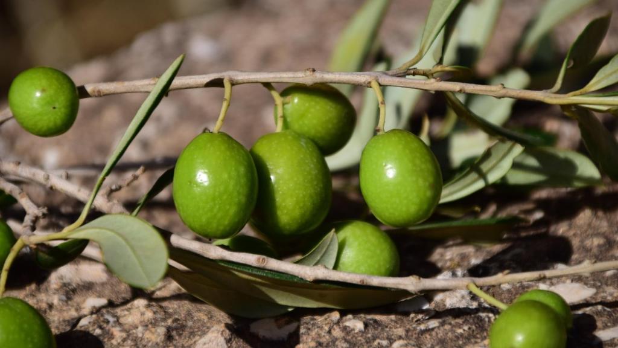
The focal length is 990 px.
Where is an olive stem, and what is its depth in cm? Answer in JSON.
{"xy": [224, 104], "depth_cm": 22.9}
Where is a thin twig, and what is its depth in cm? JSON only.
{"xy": [123, 182], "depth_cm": 23.9}
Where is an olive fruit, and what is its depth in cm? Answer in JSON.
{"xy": [214, 185], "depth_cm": 21.7}
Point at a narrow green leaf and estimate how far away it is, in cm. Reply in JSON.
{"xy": [286, 285], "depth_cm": 22.8}
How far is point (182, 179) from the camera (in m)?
0.220
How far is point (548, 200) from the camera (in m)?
0.280
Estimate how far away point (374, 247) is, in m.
0.233
